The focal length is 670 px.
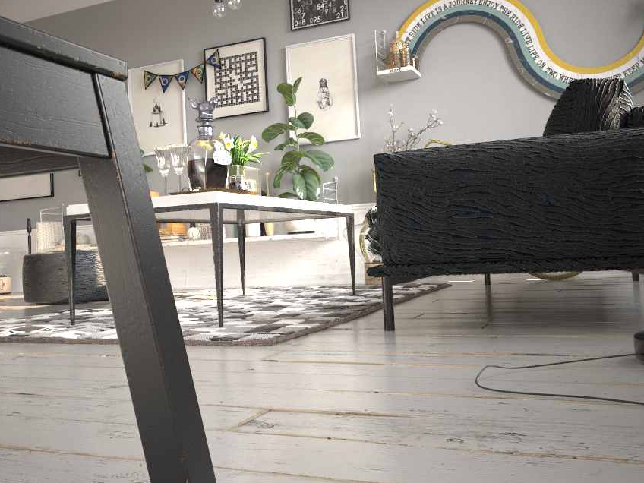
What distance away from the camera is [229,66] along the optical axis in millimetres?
5468

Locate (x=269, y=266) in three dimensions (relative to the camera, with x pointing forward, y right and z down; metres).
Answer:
(5.37, -0.42, 0.20)

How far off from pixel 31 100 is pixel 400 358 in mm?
1337

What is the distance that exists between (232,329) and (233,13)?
12.6ft

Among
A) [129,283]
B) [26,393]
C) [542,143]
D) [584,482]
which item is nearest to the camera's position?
[129,283]

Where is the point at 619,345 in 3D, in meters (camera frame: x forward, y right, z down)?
(1.75, 0.75, 0.26)

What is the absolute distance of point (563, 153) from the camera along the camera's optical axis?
197 centimetres

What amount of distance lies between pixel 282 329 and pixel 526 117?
303 cm

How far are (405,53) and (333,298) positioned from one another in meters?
2.15

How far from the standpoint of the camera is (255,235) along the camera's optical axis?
201 inches

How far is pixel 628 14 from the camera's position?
4363 millimetres

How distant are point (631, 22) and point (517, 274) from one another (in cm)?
180

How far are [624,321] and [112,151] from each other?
200 cm

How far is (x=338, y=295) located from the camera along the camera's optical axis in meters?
3.69

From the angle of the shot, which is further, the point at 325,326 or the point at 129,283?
the point at 325,326

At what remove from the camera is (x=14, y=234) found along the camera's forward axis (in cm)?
641

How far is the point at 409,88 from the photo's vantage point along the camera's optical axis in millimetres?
4918

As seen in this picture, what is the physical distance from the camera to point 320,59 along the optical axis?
516cm

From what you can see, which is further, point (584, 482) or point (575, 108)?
point (575, 108)

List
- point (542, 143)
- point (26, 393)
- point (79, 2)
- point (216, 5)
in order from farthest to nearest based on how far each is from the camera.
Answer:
point (79, 2)
point (216, 5)
point (542, 143)
point (26, 393)

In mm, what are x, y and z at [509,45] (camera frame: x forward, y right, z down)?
(4610, 1292, -1346)

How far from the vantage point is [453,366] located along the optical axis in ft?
5.14

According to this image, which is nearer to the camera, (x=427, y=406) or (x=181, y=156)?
(x=427, y=406)
